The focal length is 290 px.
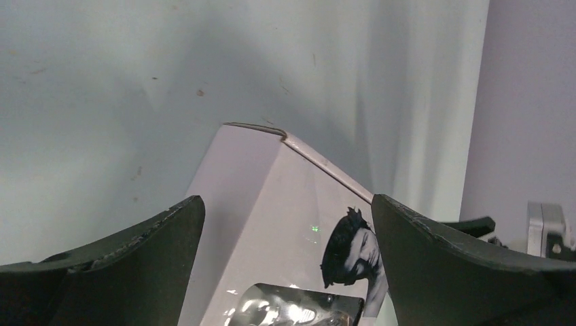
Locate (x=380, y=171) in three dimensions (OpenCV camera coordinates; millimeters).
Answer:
(108, 10, 349)

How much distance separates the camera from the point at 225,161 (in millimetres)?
165

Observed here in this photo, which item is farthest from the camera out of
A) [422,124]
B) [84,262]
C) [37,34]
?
[422,124]

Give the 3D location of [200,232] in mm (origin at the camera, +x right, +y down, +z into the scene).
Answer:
(-43, 33, 140)

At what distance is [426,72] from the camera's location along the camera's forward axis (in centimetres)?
38.1

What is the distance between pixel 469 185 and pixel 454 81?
328 mm

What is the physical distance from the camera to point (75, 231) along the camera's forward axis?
0.141 m

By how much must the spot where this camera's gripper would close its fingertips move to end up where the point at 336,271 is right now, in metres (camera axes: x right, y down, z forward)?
(0.032, 0.051, 0.039)

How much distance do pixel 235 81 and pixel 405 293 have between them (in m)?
0.148

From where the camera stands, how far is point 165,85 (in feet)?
0.510

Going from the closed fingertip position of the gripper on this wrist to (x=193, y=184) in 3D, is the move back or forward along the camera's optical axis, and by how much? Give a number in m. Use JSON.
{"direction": "forward", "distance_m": 0.024}

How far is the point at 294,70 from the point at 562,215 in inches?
10.23

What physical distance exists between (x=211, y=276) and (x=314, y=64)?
0.174 m

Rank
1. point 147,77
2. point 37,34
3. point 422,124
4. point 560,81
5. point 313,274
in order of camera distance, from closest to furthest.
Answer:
point 37,34, point 147,77, point 313,274, point 422,124, point 560,81

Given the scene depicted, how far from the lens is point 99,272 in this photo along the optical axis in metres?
0.067

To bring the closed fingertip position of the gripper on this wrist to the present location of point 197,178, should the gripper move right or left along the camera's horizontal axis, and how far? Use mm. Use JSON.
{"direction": "left", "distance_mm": 54}

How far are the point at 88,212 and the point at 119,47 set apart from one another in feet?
0.268

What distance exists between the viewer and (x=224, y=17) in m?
0.171

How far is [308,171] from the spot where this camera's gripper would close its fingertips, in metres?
0.020

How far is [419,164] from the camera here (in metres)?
0.433

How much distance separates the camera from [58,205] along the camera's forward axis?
0.134m

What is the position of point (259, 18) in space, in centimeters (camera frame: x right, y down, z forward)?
(-2.0, -9.3, 18.7)

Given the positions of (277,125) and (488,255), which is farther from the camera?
(277,125)

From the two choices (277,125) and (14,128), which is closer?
(14,128)

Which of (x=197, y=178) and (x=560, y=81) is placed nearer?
(x=197, y=178)

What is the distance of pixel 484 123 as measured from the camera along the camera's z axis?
2.026 feet

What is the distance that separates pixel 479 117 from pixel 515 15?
7.63 inches
